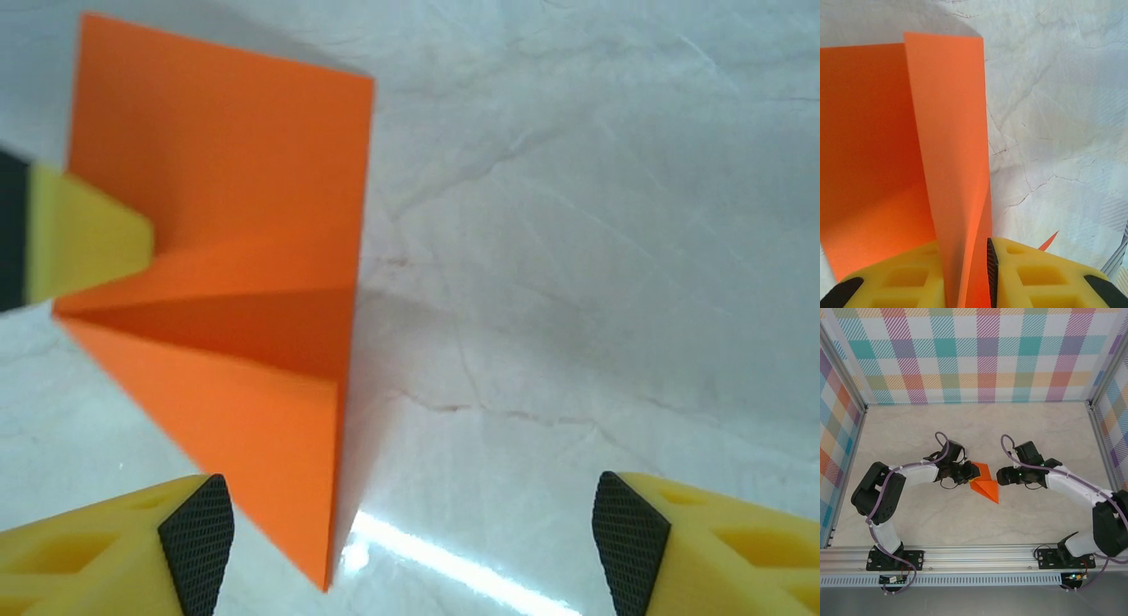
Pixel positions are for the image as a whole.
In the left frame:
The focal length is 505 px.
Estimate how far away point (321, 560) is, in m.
0.18
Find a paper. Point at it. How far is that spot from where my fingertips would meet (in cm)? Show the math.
Where the fingertips would meet: at (412, 500), depth ≈ 9.3 cm
Paper: at (232, 256), depth ≈ 17.6 cm
Forward = object depth - fingertip depth = 17.6 - 9.3 = 8.3 cm
Right of the fingertips ≈ -6.2 cm
Down from the fingertips ≈ -5.3 cm
Total distance = √(forward² + right² + down²) = √(8.3² + (-6.2)² + (-5.3)²) = 11.6 cm
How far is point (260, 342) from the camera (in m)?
0.18
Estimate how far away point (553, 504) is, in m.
0.16
